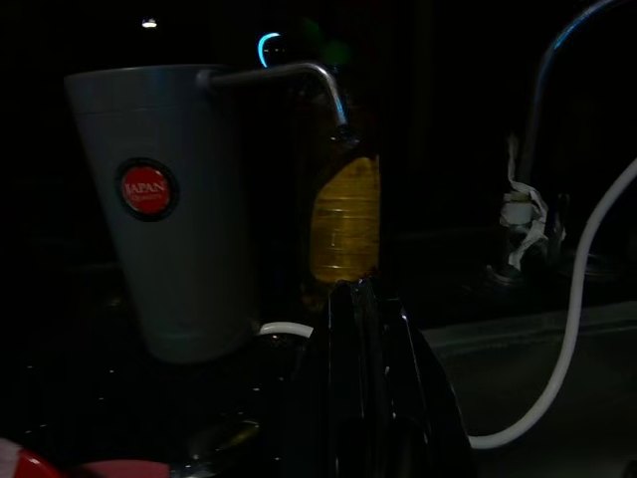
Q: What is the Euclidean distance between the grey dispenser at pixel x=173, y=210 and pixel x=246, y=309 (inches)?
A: 4.4 inches
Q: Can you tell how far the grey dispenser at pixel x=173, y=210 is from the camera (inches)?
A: 11.4 inches
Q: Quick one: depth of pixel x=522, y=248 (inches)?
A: 15.8 inches
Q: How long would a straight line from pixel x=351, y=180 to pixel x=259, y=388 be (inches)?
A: 7.9 inches
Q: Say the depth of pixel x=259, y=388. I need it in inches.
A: 12.4 inches
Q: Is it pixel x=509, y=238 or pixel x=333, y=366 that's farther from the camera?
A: pixel x=509, y=238
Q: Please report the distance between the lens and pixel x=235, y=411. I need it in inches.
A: 11.6 inches
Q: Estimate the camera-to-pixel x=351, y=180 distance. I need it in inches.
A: 15.0 inches
